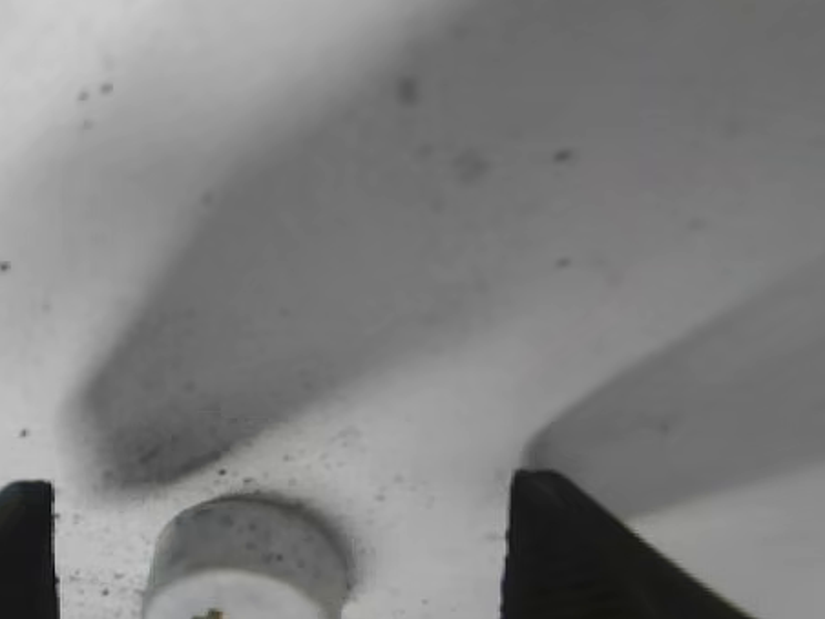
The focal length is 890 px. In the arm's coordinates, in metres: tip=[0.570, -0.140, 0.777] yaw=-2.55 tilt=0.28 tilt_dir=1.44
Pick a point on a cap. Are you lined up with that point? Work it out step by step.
Cap: pixel (247, 592)
Going straight down, the gripper lands at: (285, 540)
Gap right in the image ~ -0.004 m
Gap up in the image ~ -0.007 m
Image right, in the arm's axes = (cos(yaw), sin(yaw)) = (cos(-2.55), sin(-2.55)) = (-0.830, -0.558)
Image up, in the arm's axes = (-sin(yaw), cos(yaw)) = (0.558, -0.830)
Move = gap right * image right + gap up * image up = -0.004 * (-0.830, -0.558) + (-0.007) * (0.558, -0.830) = (-0.001, 0.008) m
Target = tip + move = (0.570, -0.140) + (-0.001, 0.008) = (0.569, -0.132) m
Distance to move = sqrt((-0.001)**2 + 0.008**2) = 0.008 m
Lined up (within 0.02 m)? 0.008 < 0.02, so yes
